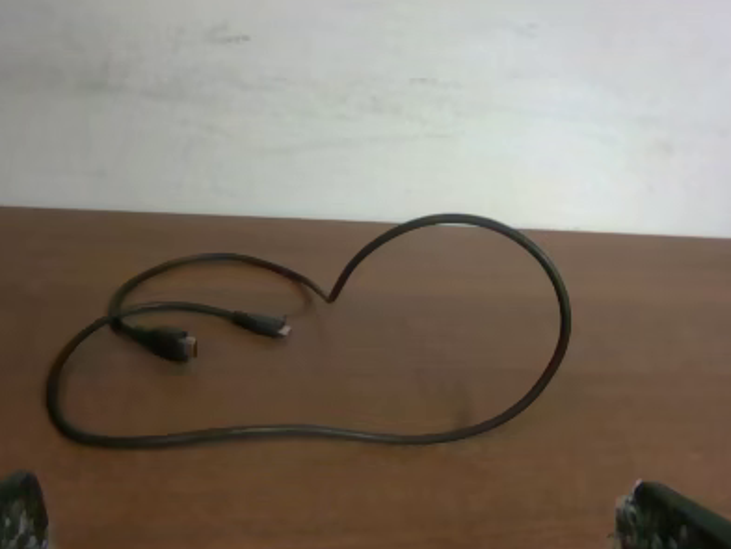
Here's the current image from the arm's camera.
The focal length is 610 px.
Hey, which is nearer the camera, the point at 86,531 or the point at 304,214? point at 86,531
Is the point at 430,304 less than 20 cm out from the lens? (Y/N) N
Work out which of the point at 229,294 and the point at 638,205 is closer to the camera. point at 229,294
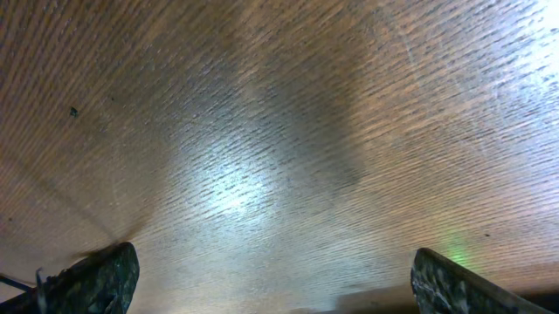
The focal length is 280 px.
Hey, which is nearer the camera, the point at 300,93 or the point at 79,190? point at 300,93
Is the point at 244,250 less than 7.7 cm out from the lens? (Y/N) N
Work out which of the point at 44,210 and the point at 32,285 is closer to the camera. point at 44,210
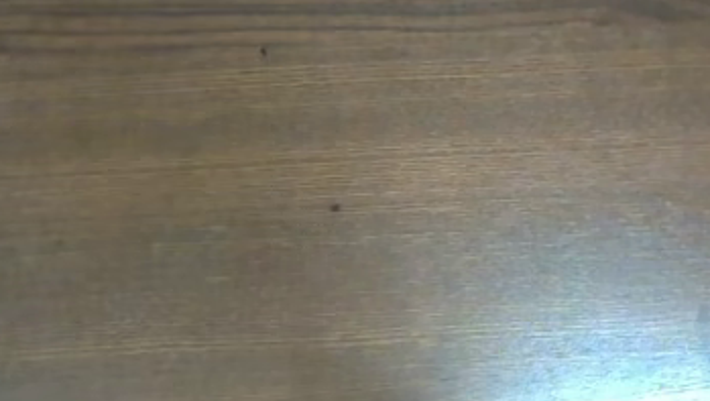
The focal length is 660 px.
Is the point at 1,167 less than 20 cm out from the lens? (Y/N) N
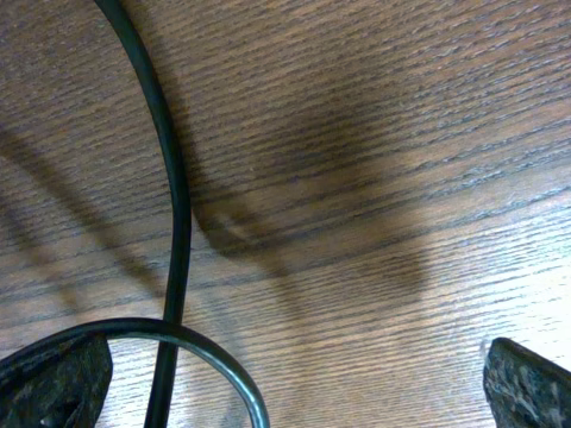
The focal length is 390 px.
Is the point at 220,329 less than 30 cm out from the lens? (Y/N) Y
